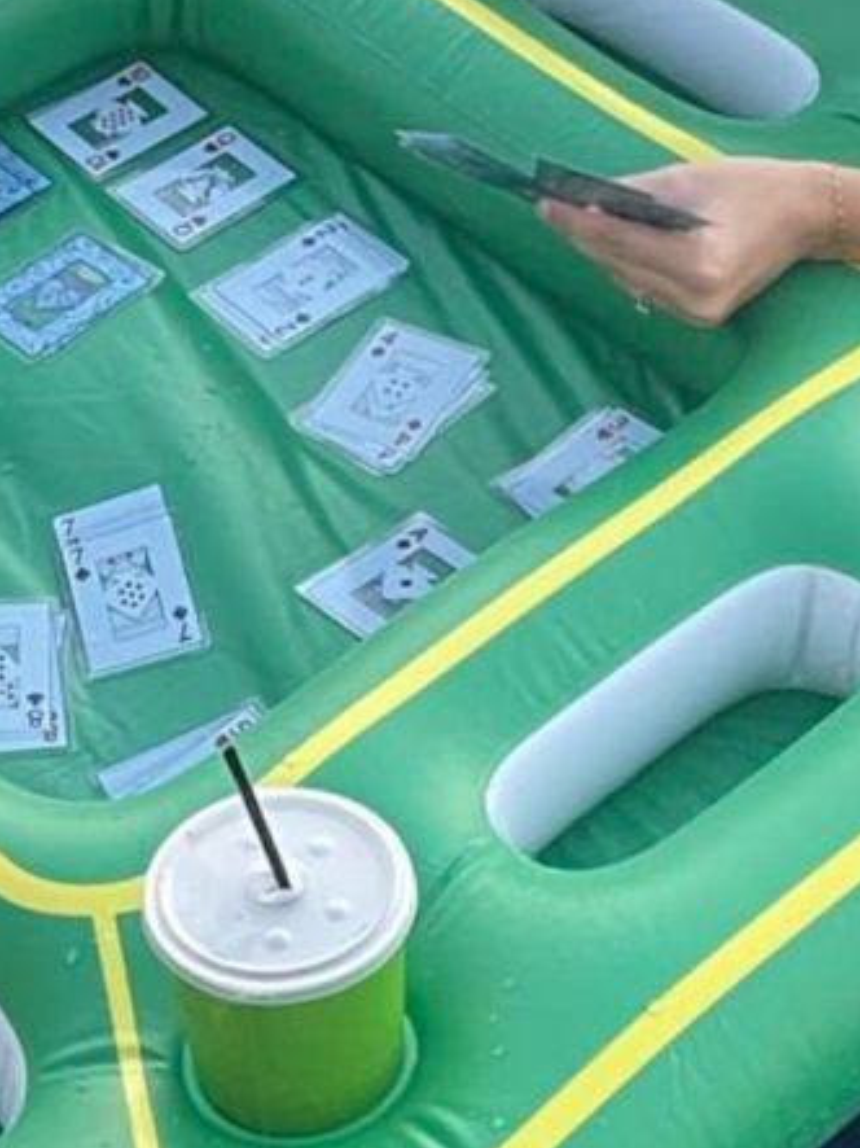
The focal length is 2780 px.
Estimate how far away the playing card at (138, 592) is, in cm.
252.1
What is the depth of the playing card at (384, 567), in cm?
250.8
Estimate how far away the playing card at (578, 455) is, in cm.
259.8
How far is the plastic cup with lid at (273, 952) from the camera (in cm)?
181.8
